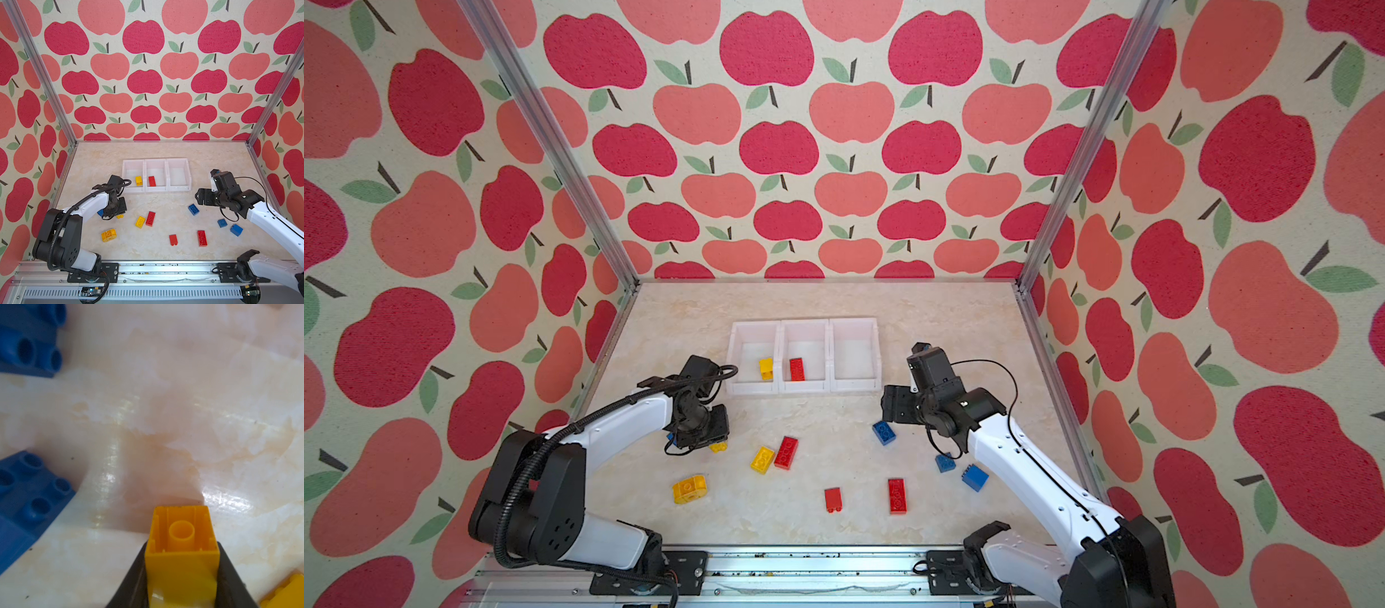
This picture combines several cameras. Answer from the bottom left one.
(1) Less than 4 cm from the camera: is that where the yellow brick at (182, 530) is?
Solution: no
